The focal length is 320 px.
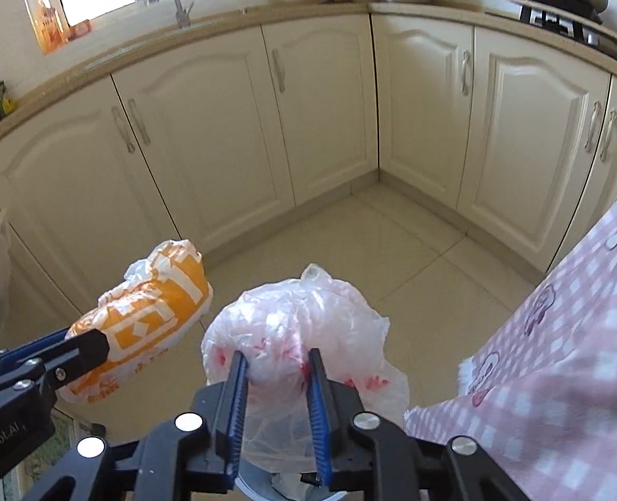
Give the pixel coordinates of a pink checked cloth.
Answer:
(586,348)

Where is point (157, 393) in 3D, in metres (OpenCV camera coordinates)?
(-0.417, 0.398, 0.770)

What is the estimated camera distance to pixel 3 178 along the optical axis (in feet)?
1.69

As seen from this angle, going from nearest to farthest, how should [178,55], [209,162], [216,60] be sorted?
[178,55] → [216,60] → [209,162]

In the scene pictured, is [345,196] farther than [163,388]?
Yes

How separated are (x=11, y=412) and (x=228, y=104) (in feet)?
2.95

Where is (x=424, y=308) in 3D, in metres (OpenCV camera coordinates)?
(0.345, 0.164, 0.908)

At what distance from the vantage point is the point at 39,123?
1.712 feet

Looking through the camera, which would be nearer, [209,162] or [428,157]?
[209,162]

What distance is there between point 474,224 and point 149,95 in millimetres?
1085

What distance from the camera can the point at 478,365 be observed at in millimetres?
385

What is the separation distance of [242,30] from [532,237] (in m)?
1.02

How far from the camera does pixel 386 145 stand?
1.24 m

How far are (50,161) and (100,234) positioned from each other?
0.27 metres

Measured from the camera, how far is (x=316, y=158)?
1.12m

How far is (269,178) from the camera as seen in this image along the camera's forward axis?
1046 millimetres

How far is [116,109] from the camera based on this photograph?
63.9cm

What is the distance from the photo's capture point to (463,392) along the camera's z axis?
1.251 ft
